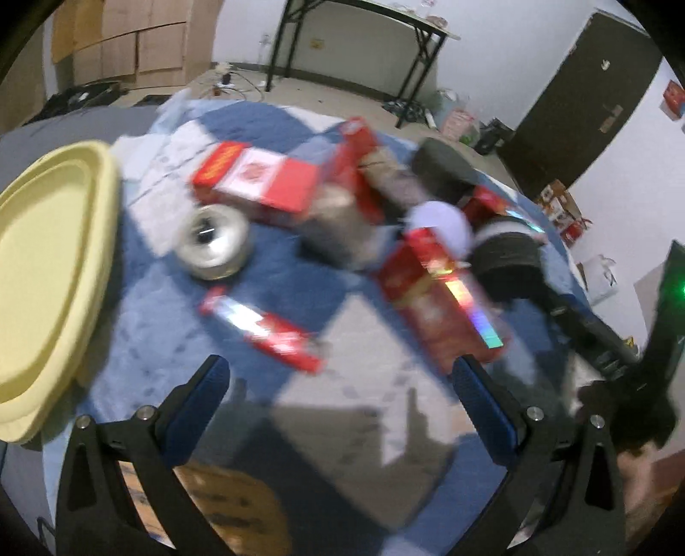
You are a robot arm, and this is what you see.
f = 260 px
Point to the red-and-white carton.
Answer:
(257,182)
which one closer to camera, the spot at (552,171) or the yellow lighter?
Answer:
can't see any yellow lighter
What distance separates the spot at (281,133) from the red box seen at (441,300) in millimeters?
Answer:
226
how far between the round silver tin seen at (212,242) and the spot at (324,379)
Answer in millimeters.
Answer:
110
